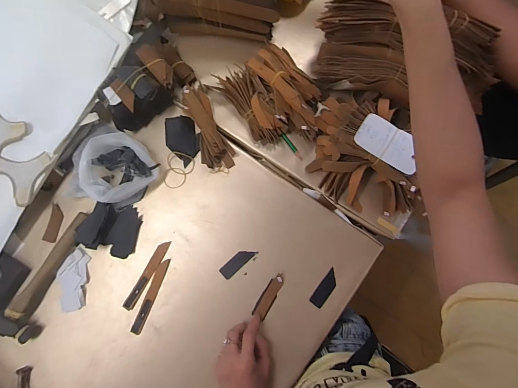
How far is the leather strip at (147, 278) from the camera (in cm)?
49.2
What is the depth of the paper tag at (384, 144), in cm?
44.6
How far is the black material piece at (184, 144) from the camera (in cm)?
52.6
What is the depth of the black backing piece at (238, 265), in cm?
49.4
